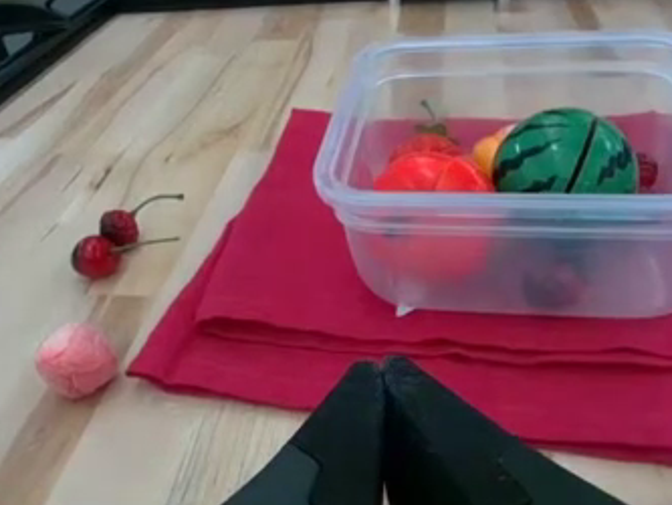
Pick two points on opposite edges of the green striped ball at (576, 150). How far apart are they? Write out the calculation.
Real span ~ 5.4 cm
Endpoints: (499, 150), (632, 150)
Span in pixels = 632 - 499 = 133 px
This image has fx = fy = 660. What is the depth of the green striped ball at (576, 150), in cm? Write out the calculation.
Distance from the camera = focal length * real span / span in pixels = 660 * 5.4 / 133 = 26.8 cm
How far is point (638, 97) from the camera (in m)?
0.346
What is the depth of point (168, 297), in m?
0.317
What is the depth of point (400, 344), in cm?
27.1
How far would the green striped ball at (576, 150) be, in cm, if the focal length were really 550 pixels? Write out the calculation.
Distance from the camera = focal length * real span / span in pixels = 550 * 5.4 / 133 = 22.3 cm
